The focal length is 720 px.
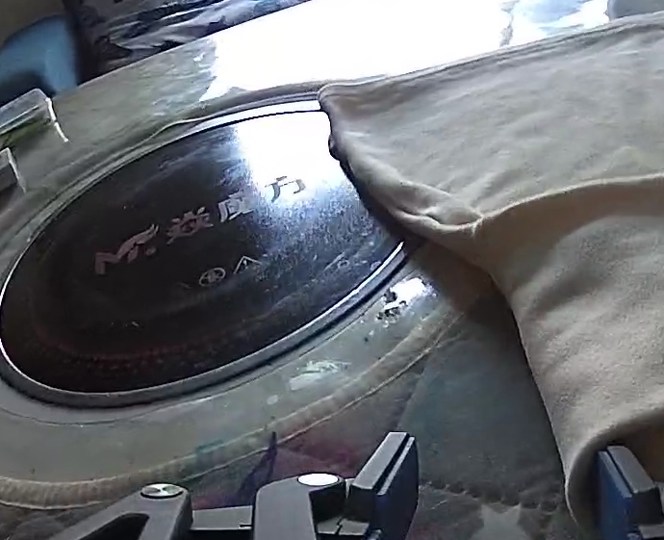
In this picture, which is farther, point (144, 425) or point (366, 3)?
point (366, 3)

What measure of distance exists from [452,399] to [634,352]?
5.5cm

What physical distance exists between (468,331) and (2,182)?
0.34 metres

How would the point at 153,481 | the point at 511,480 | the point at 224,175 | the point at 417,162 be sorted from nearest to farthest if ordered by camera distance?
the point at 511,480 < the point at 153,481 < the point at 417,162 < the point at 224,175

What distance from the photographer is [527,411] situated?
189mm

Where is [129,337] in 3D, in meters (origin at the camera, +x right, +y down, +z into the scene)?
(-0.080, 0.025, 0.270)

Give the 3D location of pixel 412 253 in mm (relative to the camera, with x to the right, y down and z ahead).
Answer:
(30, -6, 265)

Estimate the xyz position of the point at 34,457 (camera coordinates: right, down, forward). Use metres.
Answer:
(-0.107, 0.063, 0.228)

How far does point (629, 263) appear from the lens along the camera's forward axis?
0.648ft

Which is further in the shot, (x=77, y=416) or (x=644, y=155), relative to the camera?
(x=644, y=155)

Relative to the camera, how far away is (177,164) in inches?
15.38

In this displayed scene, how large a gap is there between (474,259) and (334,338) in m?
0.05

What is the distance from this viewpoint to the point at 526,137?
0.31 m

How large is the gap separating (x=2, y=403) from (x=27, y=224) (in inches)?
6.15

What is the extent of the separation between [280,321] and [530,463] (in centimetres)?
10.9

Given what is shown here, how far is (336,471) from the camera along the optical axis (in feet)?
0.62

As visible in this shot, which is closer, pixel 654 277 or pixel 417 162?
pixel 654 277

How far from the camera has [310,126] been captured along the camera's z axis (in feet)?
1.27

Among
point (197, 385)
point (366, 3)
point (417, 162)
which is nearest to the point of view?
point (197, 385)

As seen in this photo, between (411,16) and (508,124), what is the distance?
220mm

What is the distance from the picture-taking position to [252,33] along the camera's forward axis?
57.2cm

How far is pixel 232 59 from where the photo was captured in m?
0.53

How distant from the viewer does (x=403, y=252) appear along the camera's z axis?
0.875 ft
